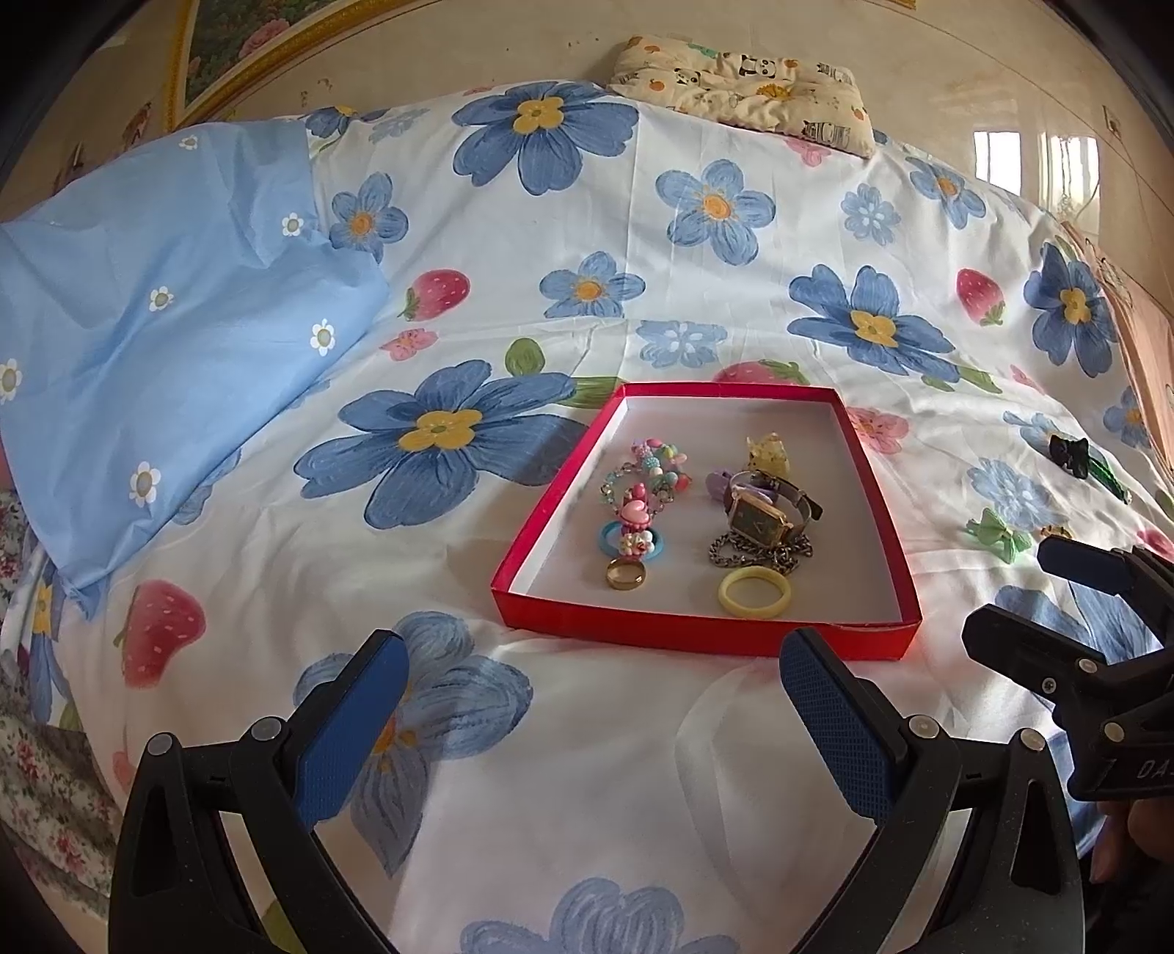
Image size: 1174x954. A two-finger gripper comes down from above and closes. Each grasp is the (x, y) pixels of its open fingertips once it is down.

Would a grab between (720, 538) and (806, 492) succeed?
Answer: Yes

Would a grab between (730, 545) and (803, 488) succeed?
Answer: Yes

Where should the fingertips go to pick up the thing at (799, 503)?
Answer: [[735, 549], [817, 495]]

